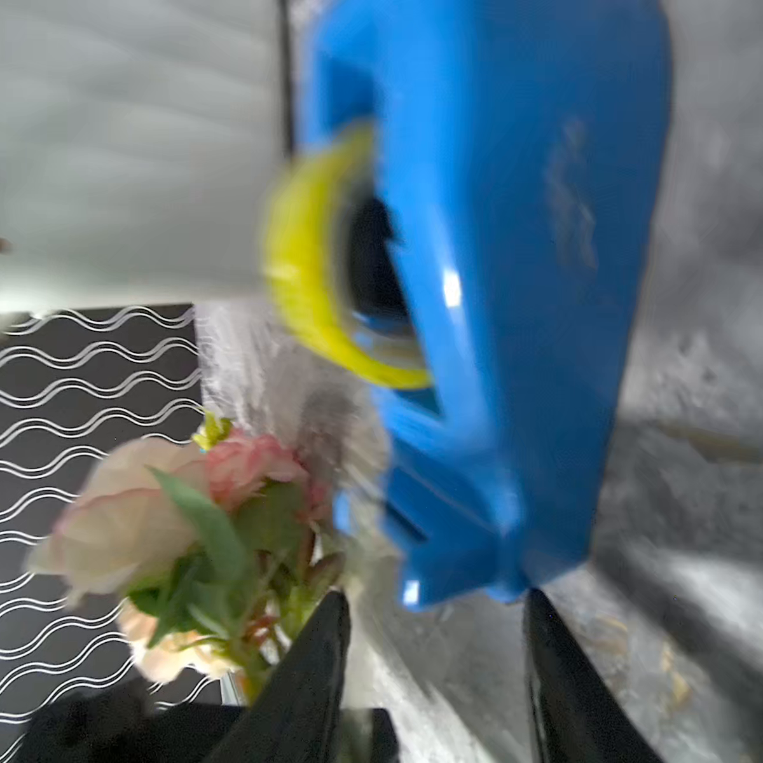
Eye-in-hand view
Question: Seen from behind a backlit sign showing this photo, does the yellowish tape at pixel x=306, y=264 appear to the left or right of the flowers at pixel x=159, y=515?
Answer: left

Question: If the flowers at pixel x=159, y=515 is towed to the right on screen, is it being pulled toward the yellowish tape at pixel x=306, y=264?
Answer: yes

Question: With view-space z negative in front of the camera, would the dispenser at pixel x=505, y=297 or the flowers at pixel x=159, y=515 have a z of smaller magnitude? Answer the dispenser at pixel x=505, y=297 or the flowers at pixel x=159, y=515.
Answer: the dispenser

